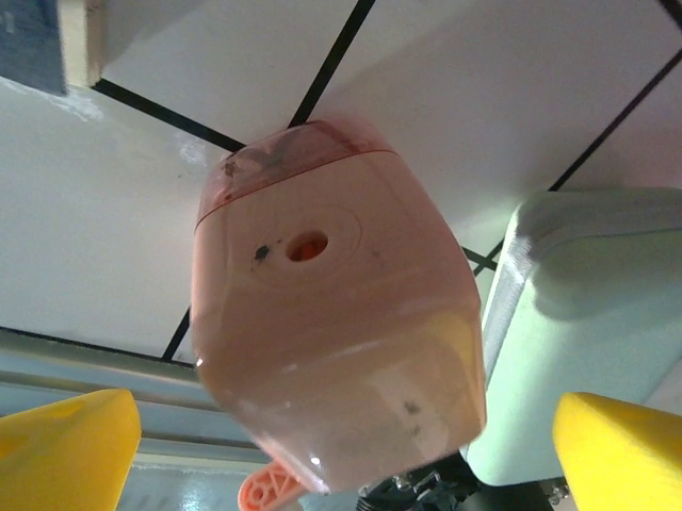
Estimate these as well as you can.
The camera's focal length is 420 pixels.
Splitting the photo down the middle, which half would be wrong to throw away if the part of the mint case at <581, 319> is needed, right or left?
Right
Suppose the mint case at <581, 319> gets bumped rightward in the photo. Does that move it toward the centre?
No
